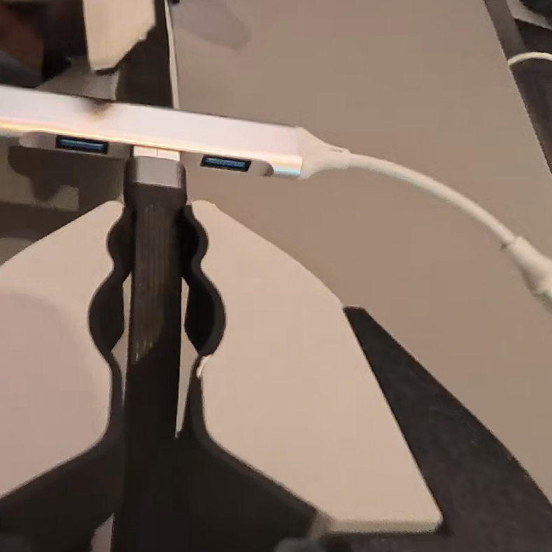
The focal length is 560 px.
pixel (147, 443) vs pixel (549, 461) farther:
pixel (549, 461)
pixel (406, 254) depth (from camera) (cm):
31
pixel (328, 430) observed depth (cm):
8
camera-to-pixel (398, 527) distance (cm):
7
